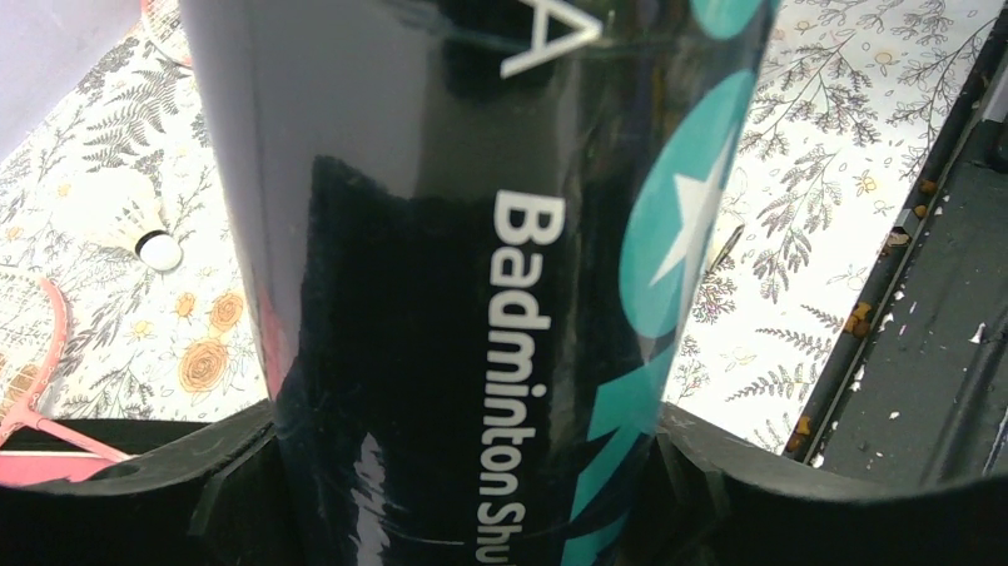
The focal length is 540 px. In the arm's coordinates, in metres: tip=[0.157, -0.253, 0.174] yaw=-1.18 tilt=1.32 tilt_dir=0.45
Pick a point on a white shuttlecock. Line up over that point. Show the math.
White shuttlecock: at (107, 209)
Spot straight below the gripper: (471, 374)
Offset right in the image ~ -0.309 m
Offset up in the image ~ 0.186 m
Image right, in the arm's axes = (cos(yaw), sin(yaw)) = (cos(-1.18), sin(-1.18)) = (0.381, -0.925)
Image up, in the arm's axes = (-sin(yaw), cos(yaw)) = (0.925, 0.381)
Move = offset right * image right + offset up * image up = -0.309 * (0.381, -0.925) + 0.186 * (0.925, 0.381) = (0.054, 0.357) m
New position = tip + move = (0.157, -0.253) + (0.054, 0.357) = (0.211, 0.104) m
Length of the move = sqrt(0.054**2 + 0.357**2) = 0.361 m
Lined up before the move (within 0.02 m)? 0.361 >= 0.02, so no
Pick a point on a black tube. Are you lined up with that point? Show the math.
Black tube: at (460, 231)
Spot straight below the gripper: (471, 374)
Offset right in the image ~ 0.023 m (measured parallel to the ground, though from here the point appears left of the landing spot)
Offset up in the image ~ -0.017 m (measured parallel to the ground, though from here the point appears above the landing spot)
Image right, in the arm's axes = (cos(yaw), sin(yaw)) = (cos(-1.18), sin(-1.18)) = (0.381, -0.925)
Image up, in the arm's axes = (-sin(yaw), cos(yaw)) = (0.925, 0.381)
Move = offset right * image right + offset up * image up = 0.023 * (0.381, -0.925) + (-0.017) * (0.925, 0.381) = (-0.007, -0.028) m
New position = tip + move = (0.157, -0.253) + (-0.007, -0.028) = (0.150, -0.281) m
Length of the move = sqrt((-0.007)**2 + (-0.028)**2) = 0.029 m
Lined up (within 0.02 m)? 0.029 >= 0.02, so no
